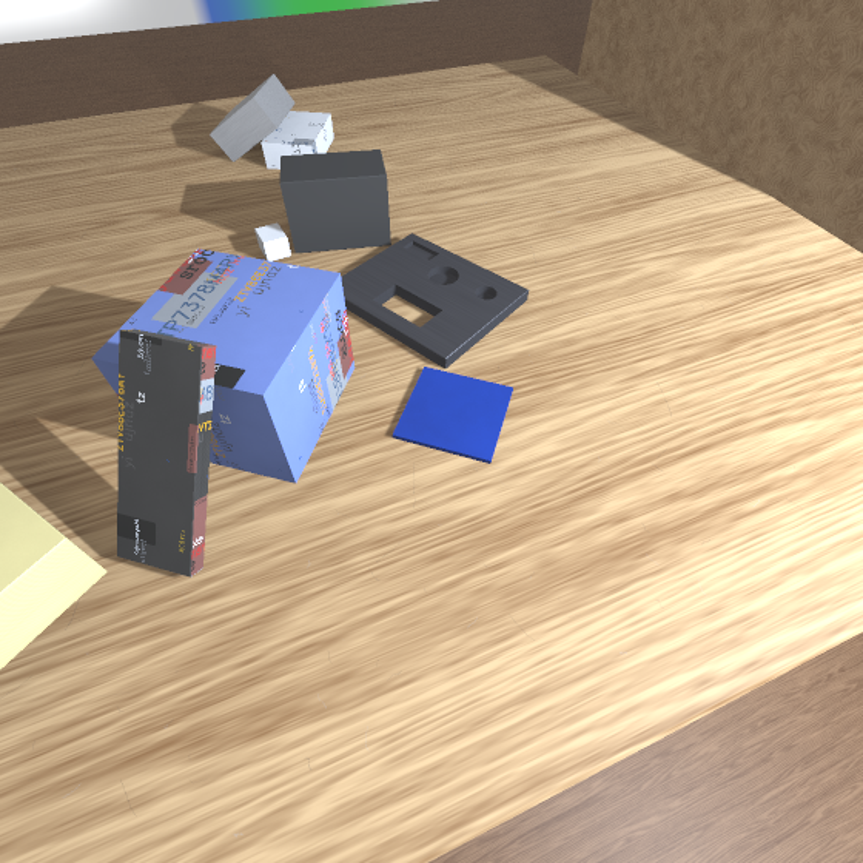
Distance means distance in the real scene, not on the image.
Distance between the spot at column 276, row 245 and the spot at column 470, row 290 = 18 centimeters
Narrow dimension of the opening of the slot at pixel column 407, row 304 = 3 centimeters
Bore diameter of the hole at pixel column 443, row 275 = 3 centimeters
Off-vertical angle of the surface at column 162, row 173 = 90 deg
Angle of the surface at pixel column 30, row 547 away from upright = 90 deg
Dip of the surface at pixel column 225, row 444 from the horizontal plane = 90 deg
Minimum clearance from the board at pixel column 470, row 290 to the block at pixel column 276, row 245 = 7 centimeters
